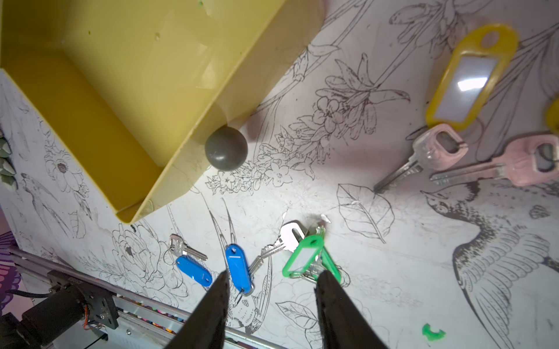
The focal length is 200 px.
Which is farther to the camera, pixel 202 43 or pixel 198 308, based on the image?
pixel 202 43

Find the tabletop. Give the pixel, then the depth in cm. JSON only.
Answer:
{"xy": [393, 271], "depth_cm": 14.5}

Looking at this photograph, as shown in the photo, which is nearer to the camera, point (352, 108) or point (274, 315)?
point (352, 108)

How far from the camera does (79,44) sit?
0.19 m

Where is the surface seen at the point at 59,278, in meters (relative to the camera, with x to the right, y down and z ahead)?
(-0.419, 0.194, 0.382)

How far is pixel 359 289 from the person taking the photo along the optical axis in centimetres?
15.9

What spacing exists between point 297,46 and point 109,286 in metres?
0.44

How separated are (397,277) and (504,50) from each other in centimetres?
13.6

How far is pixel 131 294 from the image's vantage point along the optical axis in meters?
0.31

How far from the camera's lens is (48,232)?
0.37 meters

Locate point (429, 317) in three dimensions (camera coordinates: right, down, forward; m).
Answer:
(0.113, 0.100, 0.143)

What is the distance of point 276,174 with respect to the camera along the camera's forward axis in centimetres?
16.0

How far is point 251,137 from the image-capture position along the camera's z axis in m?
0.16

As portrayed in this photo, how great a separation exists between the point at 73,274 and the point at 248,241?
0.42 m

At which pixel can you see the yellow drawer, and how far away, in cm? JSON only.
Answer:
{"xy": [121, 90], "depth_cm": 19.2}

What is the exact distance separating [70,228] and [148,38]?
13.84 inches

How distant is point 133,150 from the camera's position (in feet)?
0.65

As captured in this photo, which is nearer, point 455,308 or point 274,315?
point 455,308

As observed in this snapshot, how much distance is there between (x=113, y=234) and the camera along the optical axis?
283 mm
